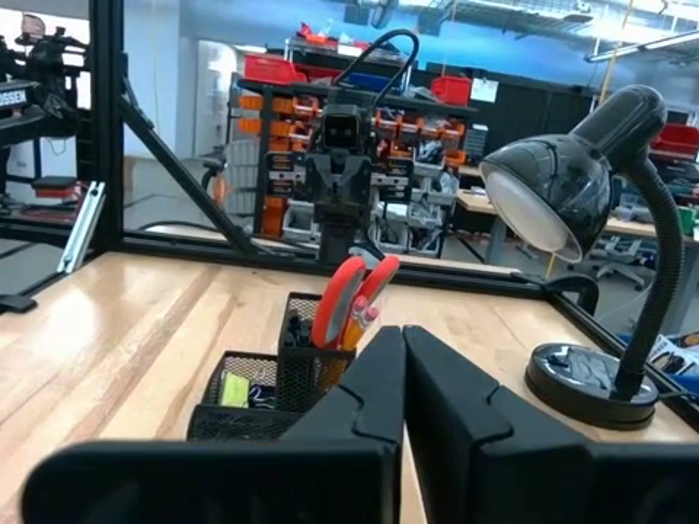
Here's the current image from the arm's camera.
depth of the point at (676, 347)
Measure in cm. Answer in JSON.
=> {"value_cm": 219.6}
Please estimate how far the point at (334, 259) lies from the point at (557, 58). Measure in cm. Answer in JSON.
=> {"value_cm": 461.0}
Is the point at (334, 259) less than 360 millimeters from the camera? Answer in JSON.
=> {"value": false}
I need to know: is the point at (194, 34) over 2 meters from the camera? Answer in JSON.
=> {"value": true}
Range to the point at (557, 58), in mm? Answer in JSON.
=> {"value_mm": 4434}
